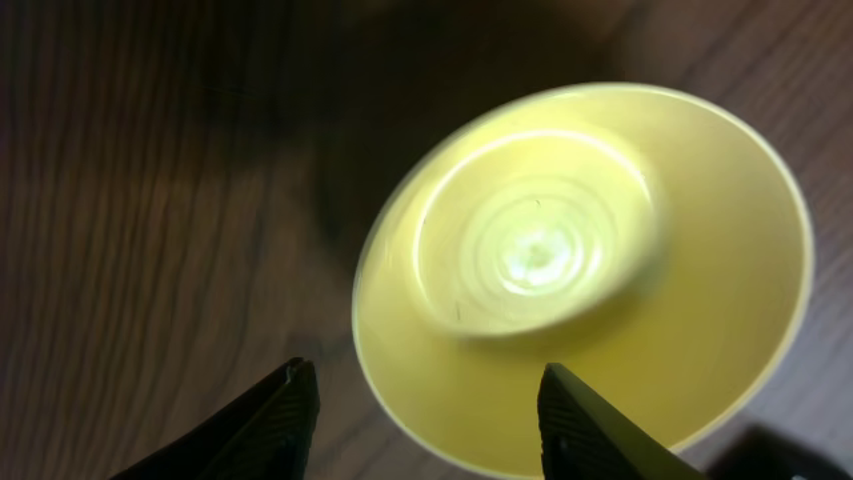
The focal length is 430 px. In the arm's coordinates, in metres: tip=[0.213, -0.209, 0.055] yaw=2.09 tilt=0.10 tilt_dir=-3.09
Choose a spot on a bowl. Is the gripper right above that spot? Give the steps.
Bowl: pixel (671, 326)
Where the gripper would land: (416, 292)
Offset right in the picture ≈ 0.085 m
Offset up in the picture ≈ -0.011 m
Picture right, in the arm's axes = (cos(yaw), sin(yaw)) = (cos(2.09), sin(2.09)) = (-0.496, 0.868)
Picture up, in the arm's axes = (-sin(yaw), cos(yaw)) = (-0.868, -0.496)
Move = offset right · picture right + offset up · picture up = 0.085 · (-0.496, 0.868) + (-0.011) · (-0.868, -0.496) = (-0.033, 0.079) m
Target = tip + move = (0.213, -0.209) + (-0.033, 0.079) = (0.180, -0.130) m
Length of the move = √((-0.033)² + 0.079²) = 0.086 m
Lined up (within 0.02 m)? 0.086 ≥ 0.02, so no
